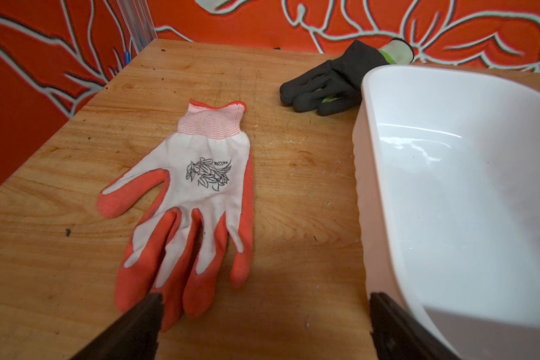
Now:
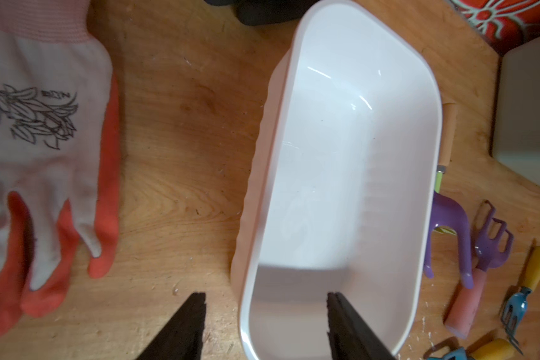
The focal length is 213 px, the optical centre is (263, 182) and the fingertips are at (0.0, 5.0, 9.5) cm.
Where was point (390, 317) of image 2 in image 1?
out of view
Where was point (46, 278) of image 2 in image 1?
[206, 266]
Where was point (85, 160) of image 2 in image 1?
[234, 190]
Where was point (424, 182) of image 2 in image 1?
out of view
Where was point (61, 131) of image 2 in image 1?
[221, 180]
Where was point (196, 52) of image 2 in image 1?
[295, 135]
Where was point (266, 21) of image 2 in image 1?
[337, 110]
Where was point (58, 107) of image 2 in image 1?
[221, 169]
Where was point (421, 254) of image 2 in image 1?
out of view
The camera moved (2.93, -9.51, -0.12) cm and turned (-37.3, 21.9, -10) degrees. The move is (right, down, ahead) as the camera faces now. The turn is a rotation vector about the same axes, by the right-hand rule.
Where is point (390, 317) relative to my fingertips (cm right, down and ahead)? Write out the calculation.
In image 1: out of view, so can't triangulate
Estimated depth ~ 19.9 cm
Right of the camera ~ 11.9 cm
Down from the camera ~ 11.9 cm
From the fingertips = (right, down, depth) - fingertips = (11.9, 11.9, 19.9) - (0.0, 5.0, 9.5) = (11.9, 6.9, 10.4) cm
Would the fingertips close on that exact spot? no
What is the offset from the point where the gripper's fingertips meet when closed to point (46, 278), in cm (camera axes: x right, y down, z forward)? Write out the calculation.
In image 1: (206, 266)
Lens distortion: small
With the camera's turn undone = (206, 266) rotated by (37.3, -21.9, 10) degrees = (100, 101)
Parallax in y = 101 - 278 = -177 px
Pixels from centre = 101 - 182 = -81 px
Depth = (focal length * move down - pixels from centre * move ahead) / parallax = (213 * (-9.51) - (-81) * (-0.12)) / (-177) = (-2025.63 - 9.72) / (-177) = -2035.35 / (-177) = 11.5 cm
Right of the camera ~ -11.8 cm
Down from the camera ~ 4.9 cm
From the fingertips = (right, down, depth) - fingertips = (-11.8, 4.9, 11.5) - (0.0, 5.0, 9.5) = (-11.8, -0.1, 2.0) cm
Would the fingertips close on that exact spot? no
